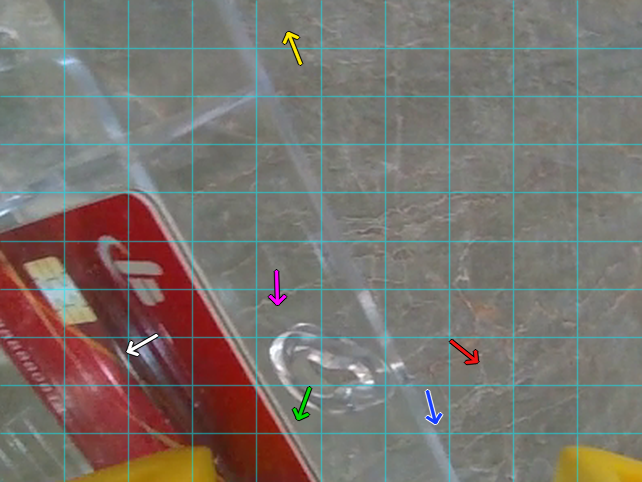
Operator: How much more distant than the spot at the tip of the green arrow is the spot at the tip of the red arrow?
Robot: 6.6 cm farther.
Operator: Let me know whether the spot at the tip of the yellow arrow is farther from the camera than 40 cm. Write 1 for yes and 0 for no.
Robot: 0
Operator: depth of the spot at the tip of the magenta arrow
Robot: Somewhere near 20.8 cm.
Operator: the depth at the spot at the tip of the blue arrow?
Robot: It's about 25.7 cm away.
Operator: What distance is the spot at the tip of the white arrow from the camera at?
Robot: Roughly 9.5 cm.
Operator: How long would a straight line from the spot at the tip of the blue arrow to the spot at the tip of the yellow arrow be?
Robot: roughly 16.2 cm
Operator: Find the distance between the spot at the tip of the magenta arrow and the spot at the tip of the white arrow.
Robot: About 11.4 cm, straight-line.
